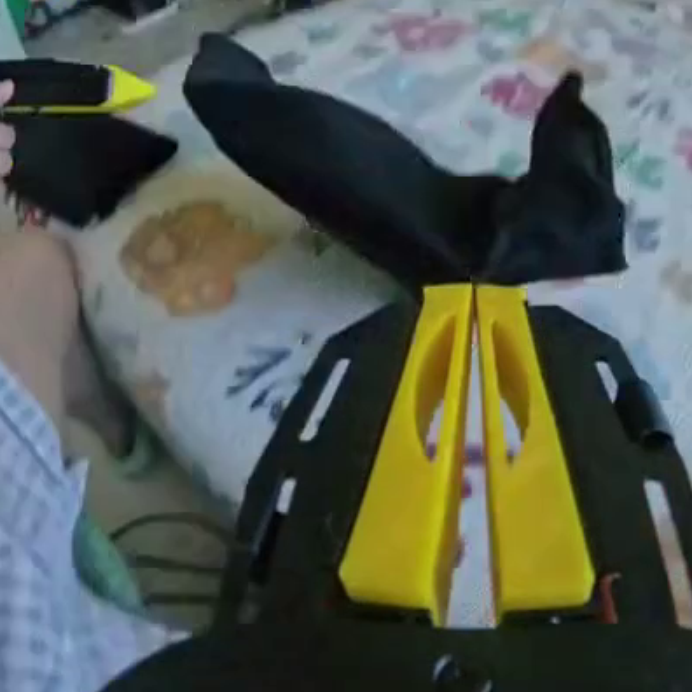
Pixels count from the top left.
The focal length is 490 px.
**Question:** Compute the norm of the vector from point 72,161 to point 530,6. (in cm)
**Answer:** 111.0 cm

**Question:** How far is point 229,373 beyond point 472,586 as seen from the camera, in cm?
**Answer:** 13.0 cm

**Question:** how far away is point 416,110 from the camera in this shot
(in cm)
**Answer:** 75.9 cm

